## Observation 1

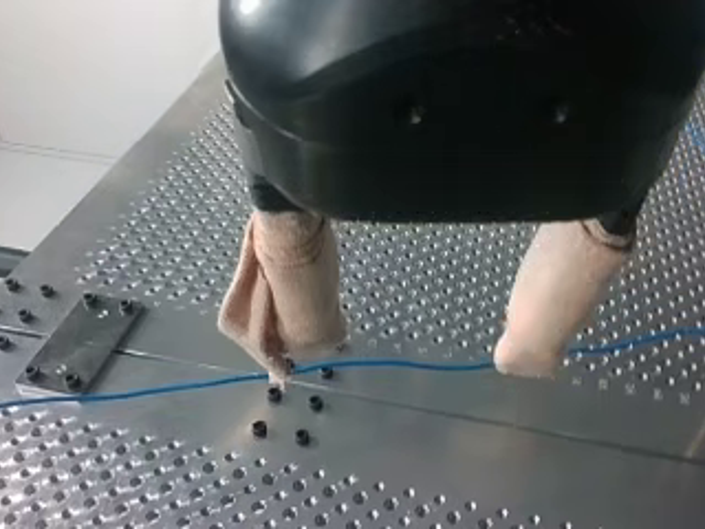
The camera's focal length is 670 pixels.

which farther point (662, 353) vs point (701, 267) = point (701, 267)
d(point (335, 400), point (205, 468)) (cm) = 10.0
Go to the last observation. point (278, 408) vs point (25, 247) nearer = point (278, 408)
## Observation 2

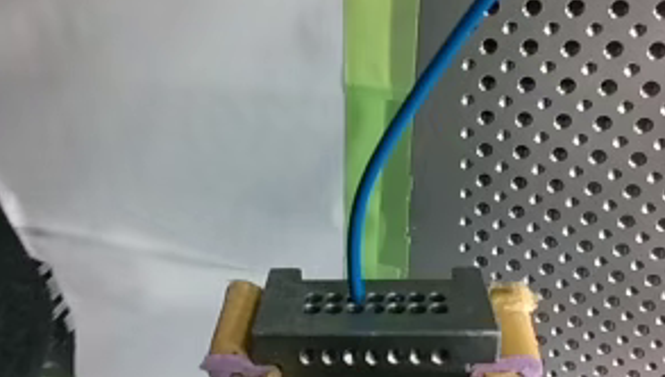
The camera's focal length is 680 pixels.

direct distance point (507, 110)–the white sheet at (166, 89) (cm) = 21.0
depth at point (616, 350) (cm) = 42.6
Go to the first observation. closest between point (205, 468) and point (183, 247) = point (205, 468)
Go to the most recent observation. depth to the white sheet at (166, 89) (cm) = 43.5
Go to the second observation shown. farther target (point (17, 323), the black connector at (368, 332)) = point (17, 323)
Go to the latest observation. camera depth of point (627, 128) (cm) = 34.8
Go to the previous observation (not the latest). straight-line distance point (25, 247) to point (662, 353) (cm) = 152.5
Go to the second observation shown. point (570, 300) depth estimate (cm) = 41.6
